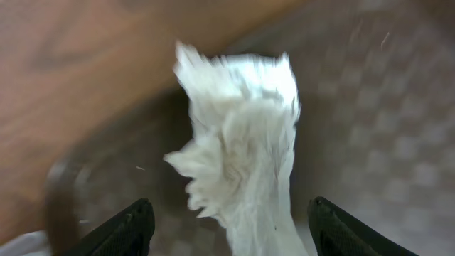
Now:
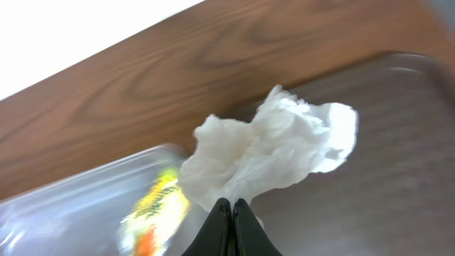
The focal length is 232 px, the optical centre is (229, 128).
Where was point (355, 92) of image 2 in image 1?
[292, 53]
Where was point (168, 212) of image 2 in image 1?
out of view
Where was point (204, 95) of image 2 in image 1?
[51, 110]
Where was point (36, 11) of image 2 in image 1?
out of view
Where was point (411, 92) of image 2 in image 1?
[393, 34]
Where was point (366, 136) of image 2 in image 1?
[322, 133]
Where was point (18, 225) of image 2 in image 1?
out of view
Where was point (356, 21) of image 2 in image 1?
out of view
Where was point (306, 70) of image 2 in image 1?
[204, 32]
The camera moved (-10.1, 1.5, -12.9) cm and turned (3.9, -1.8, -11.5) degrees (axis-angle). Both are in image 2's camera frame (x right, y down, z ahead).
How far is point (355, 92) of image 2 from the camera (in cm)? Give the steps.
Match in image 1: (292, 53)
Lens distortion: small
Corrected for the turn = (292, 53) rotated by (-3.9, 1.8, 11.5) degrees = (311, 84)
Shift in x = 311 − 355 = -44 px
Pixels from centre = 311 − 229 = 82 px
Depth = (focal length × move right − pixels from centre × move ahead) ÷ shift = (232 × (-10.1) − 82 × (-12.9)) ÷ (-44) = (-2343.2 − (-1057.8)) ÷ (-44) = -1285.4 ÷ (-44) = 29.2 cm
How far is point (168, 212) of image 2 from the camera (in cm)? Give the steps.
Match in image 1: out of view, so can't triangulate
Depth ≈ 25.3 cm
